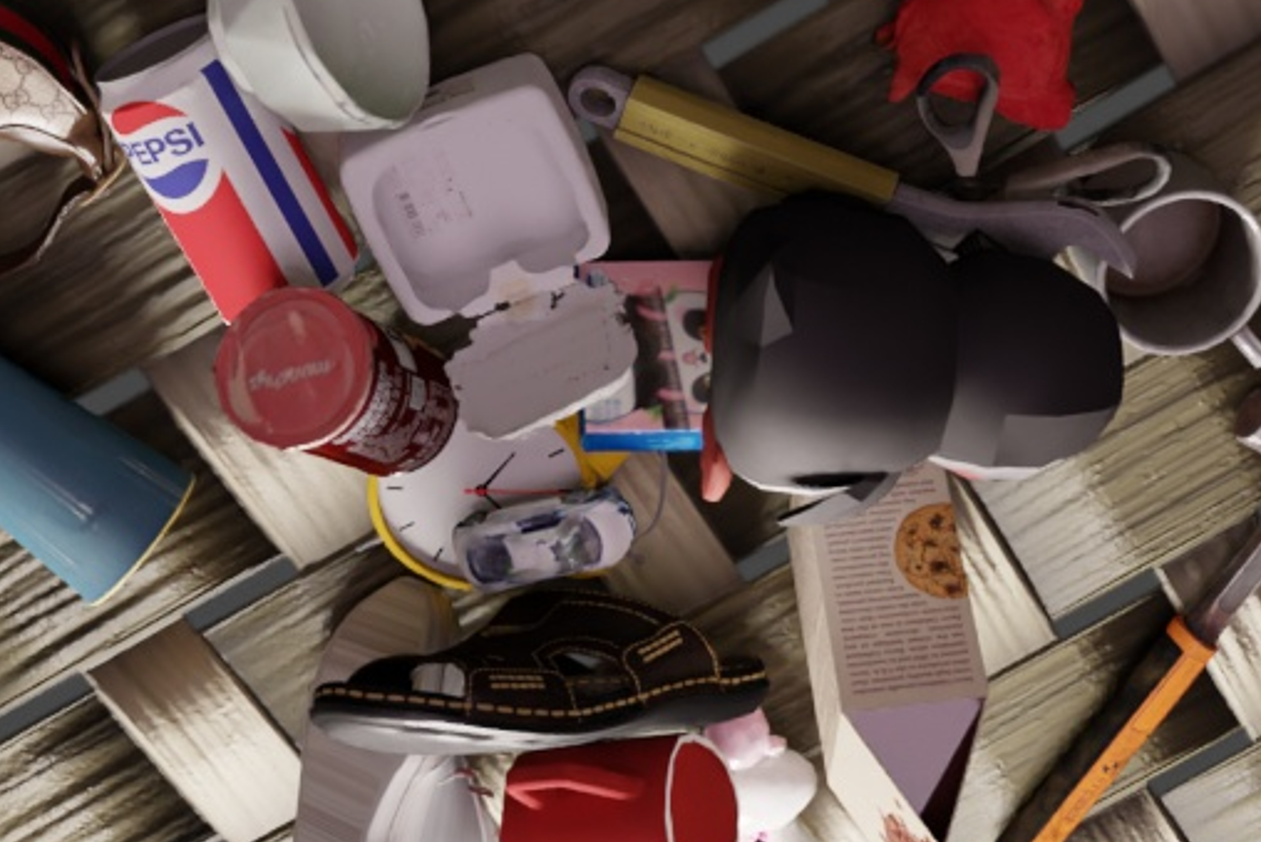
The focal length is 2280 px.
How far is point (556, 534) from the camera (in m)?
1.077
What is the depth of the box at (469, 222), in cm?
103.1
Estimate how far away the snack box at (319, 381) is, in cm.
102.6
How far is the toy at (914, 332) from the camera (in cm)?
100.6
